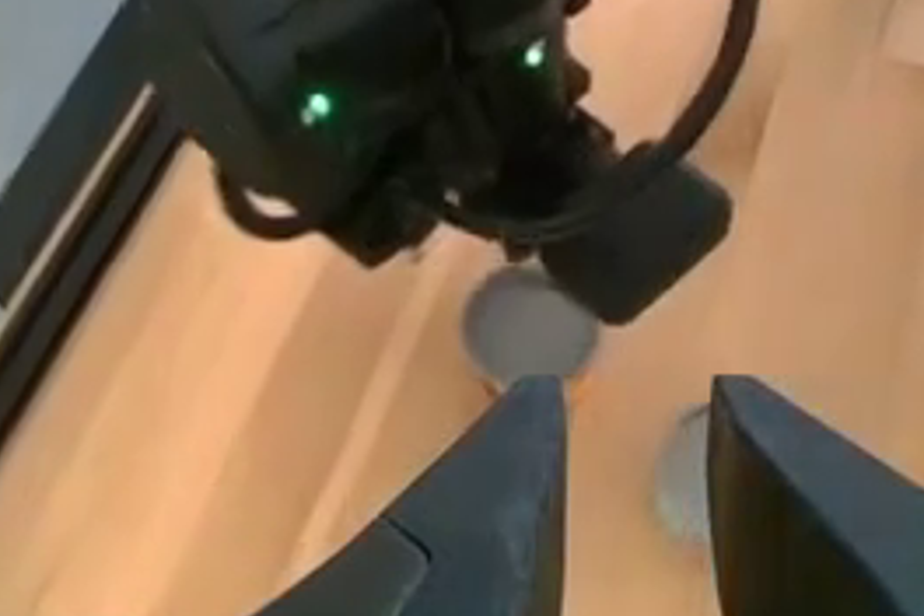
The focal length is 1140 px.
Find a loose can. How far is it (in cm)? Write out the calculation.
Location: (523, 323)
Edges: (462, 326), (601, 338)
Span in the image = √((601 − 462)² + (338 − 326)²) = 140 px
Physical span ≈ 6.8 cm
Distance = focal length × physical span ÷ span in the image = 1140 × 6.8 ÷ 140 = 55.4 cm
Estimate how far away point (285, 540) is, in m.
0.501
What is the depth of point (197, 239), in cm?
57.8
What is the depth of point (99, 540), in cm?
50.1
